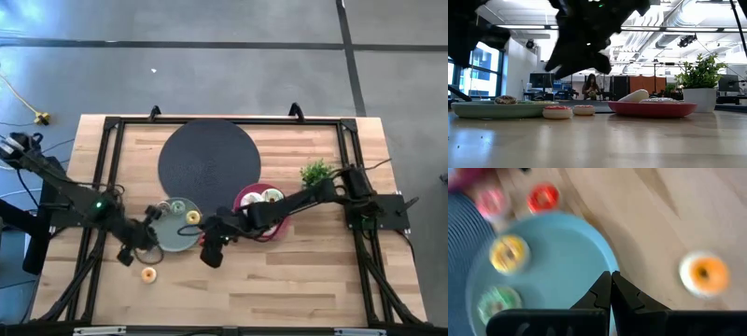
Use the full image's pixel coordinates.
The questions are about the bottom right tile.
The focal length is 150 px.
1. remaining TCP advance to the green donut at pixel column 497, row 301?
Approximately 2.3 in.
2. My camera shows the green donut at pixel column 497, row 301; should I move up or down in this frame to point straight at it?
Down.
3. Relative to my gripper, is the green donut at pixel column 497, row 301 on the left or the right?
Left.
